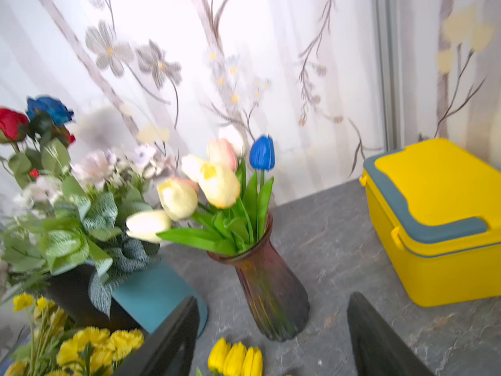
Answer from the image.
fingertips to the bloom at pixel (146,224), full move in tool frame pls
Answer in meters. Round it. 0.13 m to the left / 0.05 m down / 0.13 m forward
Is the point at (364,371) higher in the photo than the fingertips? no
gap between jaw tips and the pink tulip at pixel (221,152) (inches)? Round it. approx. 8 in
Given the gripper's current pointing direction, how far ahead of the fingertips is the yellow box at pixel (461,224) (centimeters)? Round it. approx. 15 cm
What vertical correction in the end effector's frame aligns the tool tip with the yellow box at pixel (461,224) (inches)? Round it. 3 in down
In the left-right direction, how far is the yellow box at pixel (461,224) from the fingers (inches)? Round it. 9 in to the right
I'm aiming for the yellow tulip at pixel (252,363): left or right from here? left
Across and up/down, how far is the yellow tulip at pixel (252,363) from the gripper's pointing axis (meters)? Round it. 0.03 m to the left / 0.30 m down
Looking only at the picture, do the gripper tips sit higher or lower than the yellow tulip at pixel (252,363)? higher
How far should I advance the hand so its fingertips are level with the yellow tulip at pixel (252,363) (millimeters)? approx. 124 mm
